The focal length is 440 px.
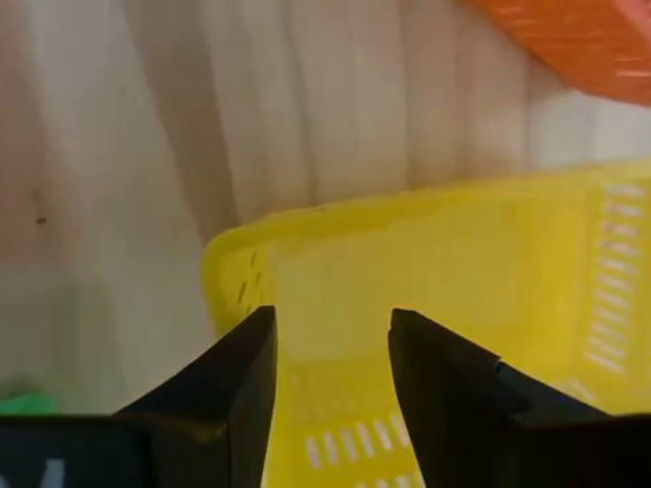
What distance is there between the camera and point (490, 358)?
7.8 cm

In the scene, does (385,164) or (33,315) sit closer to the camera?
(33,315)

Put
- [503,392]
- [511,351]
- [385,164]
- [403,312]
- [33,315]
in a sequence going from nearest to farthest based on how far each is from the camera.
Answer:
[503,392]
[403,312]
[33,315]
[385,164]
[511,351]

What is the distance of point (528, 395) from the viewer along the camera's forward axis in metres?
0.07

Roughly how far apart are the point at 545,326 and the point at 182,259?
167 mm

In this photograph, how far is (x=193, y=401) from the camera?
0.06 m

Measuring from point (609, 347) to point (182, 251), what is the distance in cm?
19.6

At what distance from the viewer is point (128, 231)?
0.14 meters

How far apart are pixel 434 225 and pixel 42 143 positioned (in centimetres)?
13.7

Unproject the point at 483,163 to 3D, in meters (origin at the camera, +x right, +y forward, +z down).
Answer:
(0.062, 0.178, -0.032)

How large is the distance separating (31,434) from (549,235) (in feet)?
0.67

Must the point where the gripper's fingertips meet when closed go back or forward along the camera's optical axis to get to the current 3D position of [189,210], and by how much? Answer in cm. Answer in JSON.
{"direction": "forward", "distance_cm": 3.1}

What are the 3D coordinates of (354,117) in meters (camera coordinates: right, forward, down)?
(0.010, 0.153, -0.044)

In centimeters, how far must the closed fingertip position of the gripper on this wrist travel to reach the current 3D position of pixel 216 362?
4.3

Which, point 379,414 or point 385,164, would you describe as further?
point 379,414

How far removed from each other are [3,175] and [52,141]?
1.6cm

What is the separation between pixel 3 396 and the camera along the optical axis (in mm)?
134

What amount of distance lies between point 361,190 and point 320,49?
0.05 metres

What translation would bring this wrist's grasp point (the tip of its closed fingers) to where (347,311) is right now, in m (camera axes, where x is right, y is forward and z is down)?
(0.005, 0.060, 0.006)

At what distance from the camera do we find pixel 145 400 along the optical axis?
60mm

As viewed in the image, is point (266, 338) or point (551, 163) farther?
point (551, 163)

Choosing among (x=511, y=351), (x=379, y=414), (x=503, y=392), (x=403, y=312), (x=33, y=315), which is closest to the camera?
(x=503, y=392)

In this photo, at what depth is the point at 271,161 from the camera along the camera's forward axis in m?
0.15

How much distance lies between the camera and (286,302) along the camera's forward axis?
0.524 feet

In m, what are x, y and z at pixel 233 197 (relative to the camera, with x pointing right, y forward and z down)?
(-0.031, 0.145, -0.015)

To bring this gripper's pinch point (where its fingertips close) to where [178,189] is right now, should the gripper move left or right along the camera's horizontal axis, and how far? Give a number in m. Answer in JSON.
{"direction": "left", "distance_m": 0.050}

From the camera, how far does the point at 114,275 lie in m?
0.14
